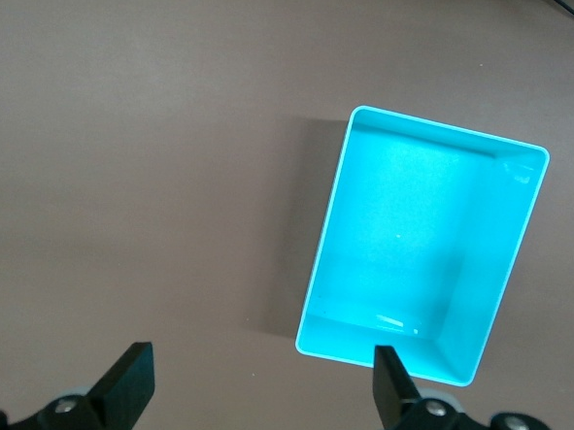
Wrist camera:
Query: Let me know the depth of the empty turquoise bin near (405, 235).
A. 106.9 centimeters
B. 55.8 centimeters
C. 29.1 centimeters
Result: B.
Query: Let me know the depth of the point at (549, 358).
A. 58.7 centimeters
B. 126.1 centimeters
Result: A.
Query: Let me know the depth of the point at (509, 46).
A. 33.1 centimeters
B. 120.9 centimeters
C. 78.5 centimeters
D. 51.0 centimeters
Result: D.
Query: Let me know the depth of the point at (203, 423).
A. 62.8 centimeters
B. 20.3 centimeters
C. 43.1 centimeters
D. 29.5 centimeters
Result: A.
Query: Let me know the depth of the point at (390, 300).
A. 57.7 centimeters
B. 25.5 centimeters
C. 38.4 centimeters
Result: A.
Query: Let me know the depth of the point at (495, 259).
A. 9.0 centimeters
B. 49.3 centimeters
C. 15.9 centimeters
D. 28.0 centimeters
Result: B.
